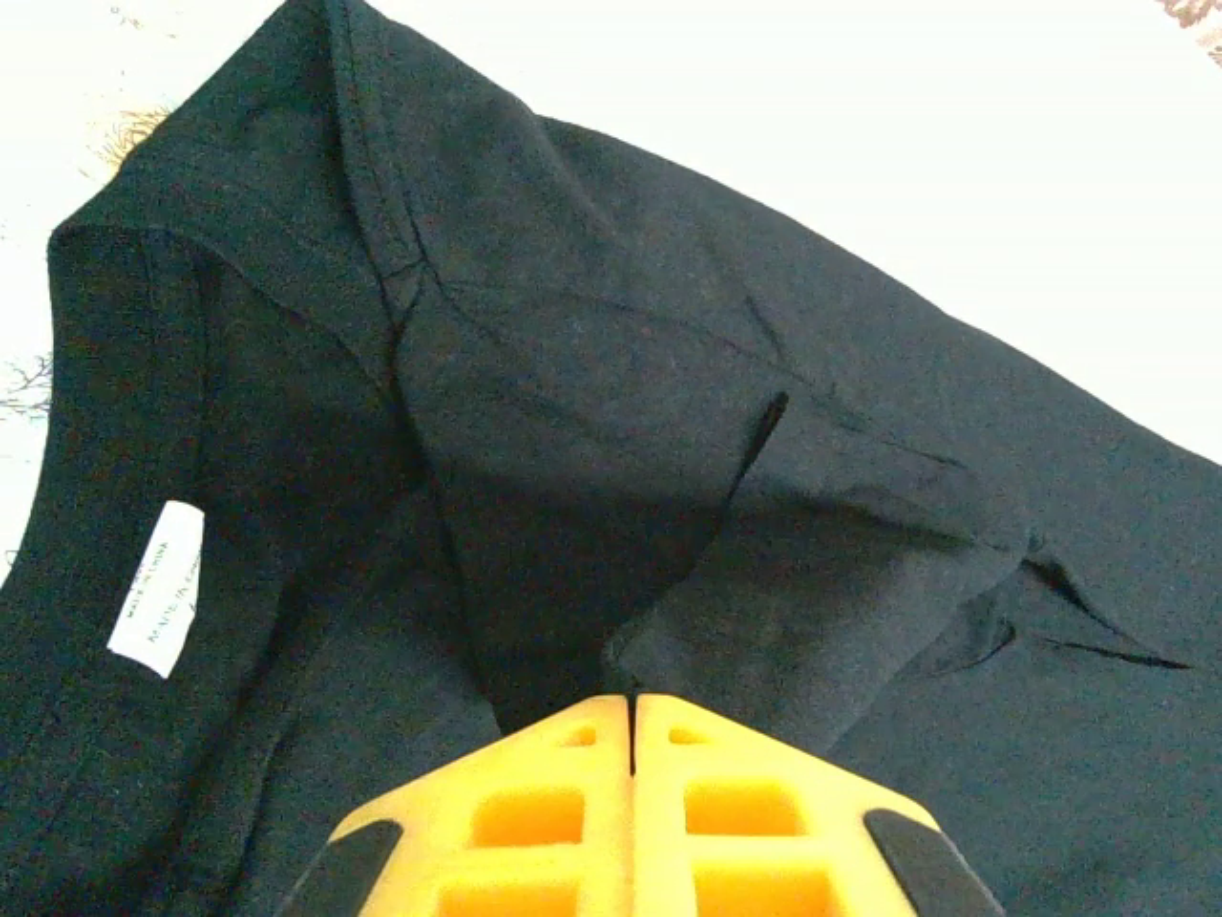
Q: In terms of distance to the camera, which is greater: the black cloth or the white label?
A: The black cloth.
